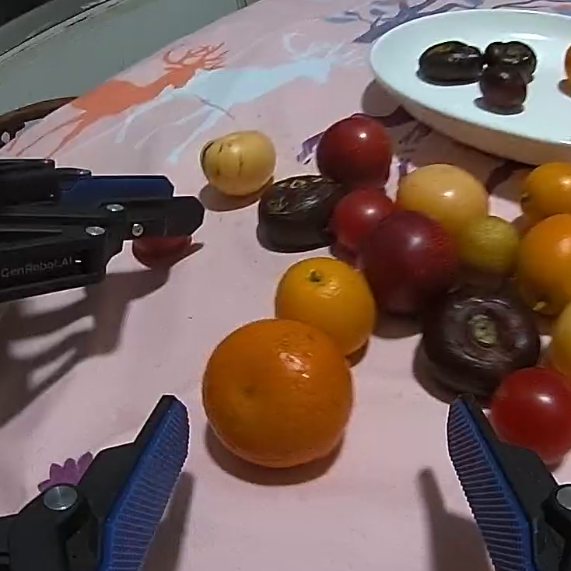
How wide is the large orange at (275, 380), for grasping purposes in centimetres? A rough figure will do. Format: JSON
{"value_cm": 4}

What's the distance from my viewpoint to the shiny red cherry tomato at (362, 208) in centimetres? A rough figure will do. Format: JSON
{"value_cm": 20}

